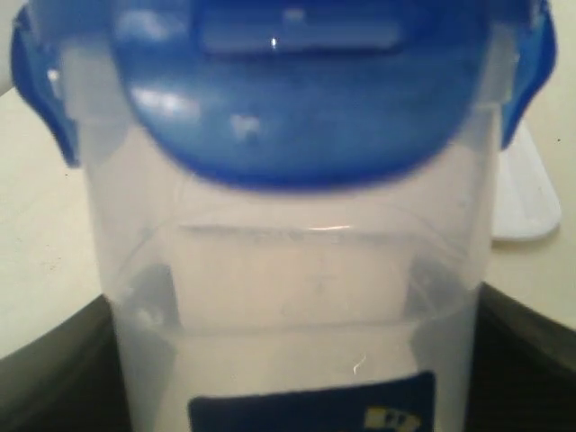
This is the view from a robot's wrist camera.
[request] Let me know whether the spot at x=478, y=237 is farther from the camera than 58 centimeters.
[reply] no
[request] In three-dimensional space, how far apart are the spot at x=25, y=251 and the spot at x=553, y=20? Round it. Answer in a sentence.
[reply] The spot at x=553, y=20 lies at a distance from the spot at x=25, y=251 of about 53 centimeters.
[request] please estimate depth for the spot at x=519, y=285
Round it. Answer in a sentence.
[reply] The distance between the lens and the spot at x=519, y=285 is 24 centimeters.
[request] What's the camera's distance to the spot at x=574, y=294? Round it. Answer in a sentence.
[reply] Looking through the camera, the spot at x=574, y=294 is about 23 centimeters away.
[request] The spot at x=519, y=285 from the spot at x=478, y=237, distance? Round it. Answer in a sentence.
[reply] From the spot at x=519, y=285 to the spot at x=478, y=237 it is 4 centimeters.
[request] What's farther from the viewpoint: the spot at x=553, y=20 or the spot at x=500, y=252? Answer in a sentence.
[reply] Of the spot at x=553, y=20 and the spot at x=500, y=252, the camera is farther from the spot at x=553, y=20.
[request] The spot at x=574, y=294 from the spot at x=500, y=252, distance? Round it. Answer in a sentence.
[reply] Going straight from the spot at x=574, y=294 to the spot at x=500, y=252 covers 4 centimeters.
